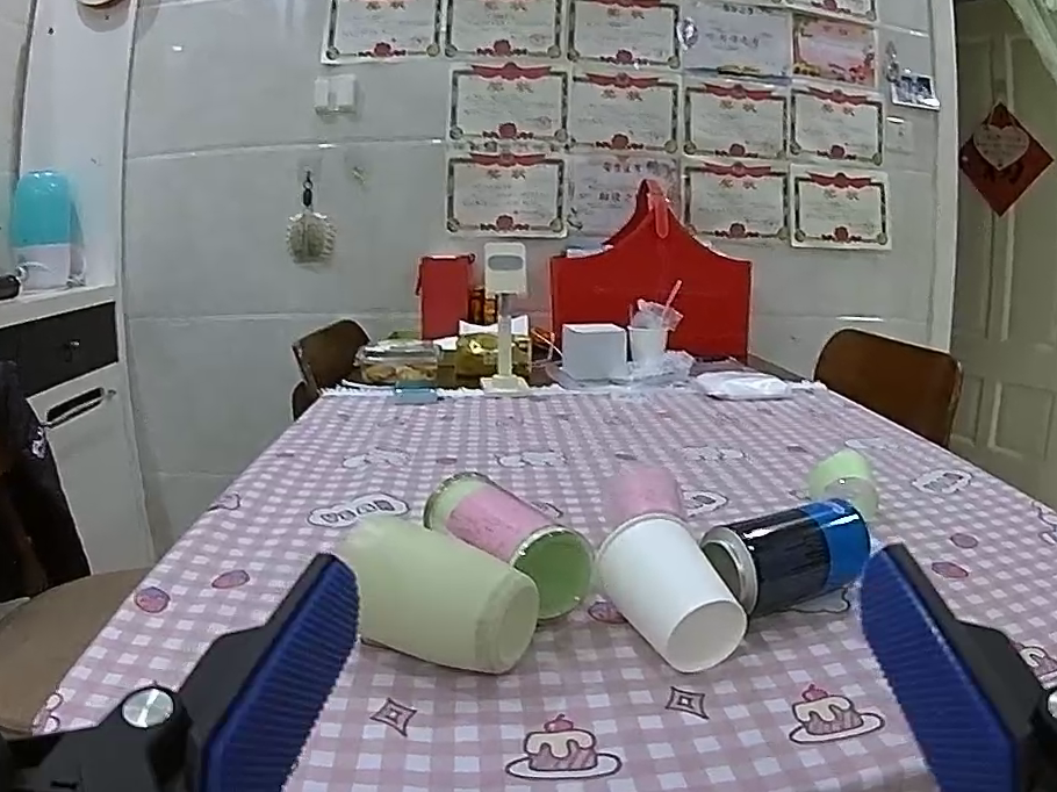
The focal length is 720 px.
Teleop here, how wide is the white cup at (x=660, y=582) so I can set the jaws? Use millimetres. About 58 millimetres.
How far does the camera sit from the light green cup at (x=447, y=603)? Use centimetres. Its depth is about 36.3 centimetres.
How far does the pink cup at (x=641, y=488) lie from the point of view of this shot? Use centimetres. The camera is 55.1 centimetres from the pink cup at (x=641, y=488).
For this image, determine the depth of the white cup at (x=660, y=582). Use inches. I'd estimate 15.8 inches.
